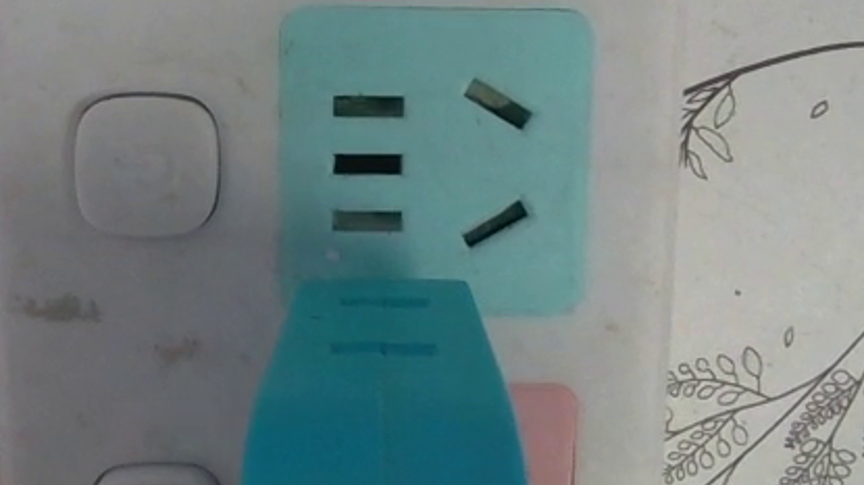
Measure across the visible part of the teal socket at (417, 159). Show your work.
Real size ≈ 3.4 cm
Opposite edges: (279, 157), (590, 163)
Size in the image = √((590 − 279)² + (163 − 157)²) = 311 px
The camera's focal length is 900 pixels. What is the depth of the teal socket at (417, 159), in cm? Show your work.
Depth = focal length × real size ÷ size in the image = 900 × 3.4 ÷ 311 = 9.8 cm
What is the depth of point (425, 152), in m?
0.10
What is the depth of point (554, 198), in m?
0.10
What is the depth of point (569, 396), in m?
0.10
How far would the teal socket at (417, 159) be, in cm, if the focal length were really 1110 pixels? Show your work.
Depth = focal length × real size ÷ size in the image = 1110 × 3.4 ÷ 311 = 12.1 cm
